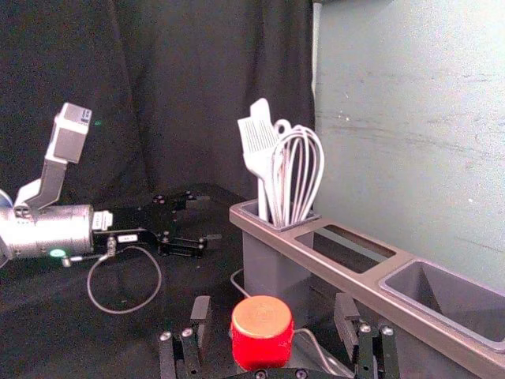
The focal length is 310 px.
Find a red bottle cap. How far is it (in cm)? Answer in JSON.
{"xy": [262, 320], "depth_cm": 14.6}
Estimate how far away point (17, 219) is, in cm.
31.6
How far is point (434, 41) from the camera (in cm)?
61.6
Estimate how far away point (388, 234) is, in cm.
80.9
